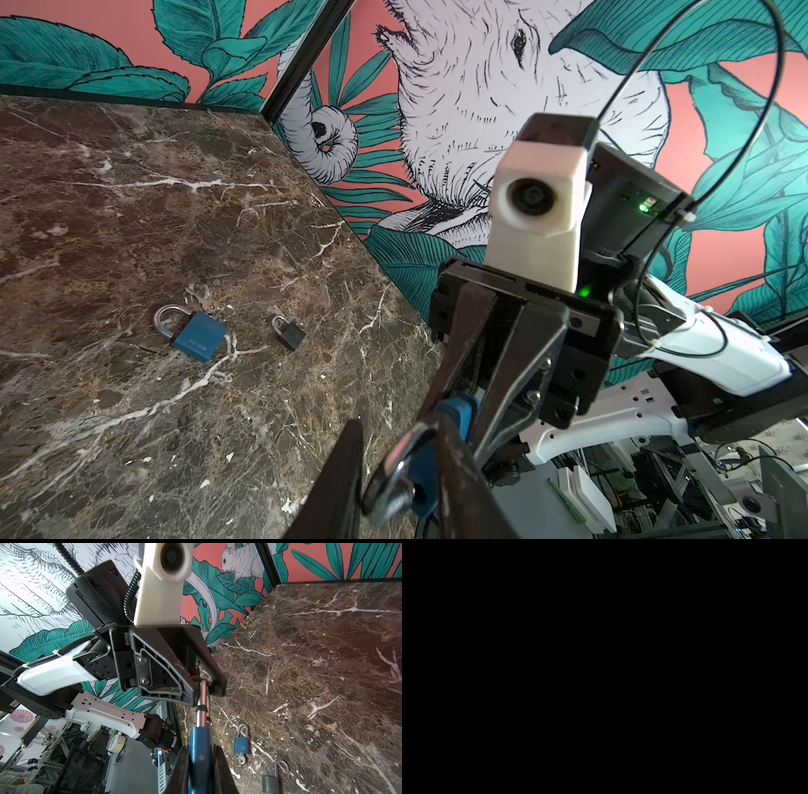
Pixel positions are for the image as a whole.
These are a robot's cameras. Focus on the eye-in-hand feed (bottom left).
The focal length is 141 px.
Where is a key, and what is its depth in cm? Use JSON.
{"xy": [240, 760], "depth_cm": 34.2}
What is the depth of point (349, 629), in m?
0.346
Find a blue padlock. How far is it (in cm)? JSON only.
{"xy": [199, 751], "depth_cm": 7.7}
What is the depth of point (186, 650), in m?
0.152
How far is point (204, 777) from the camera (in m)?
0.065
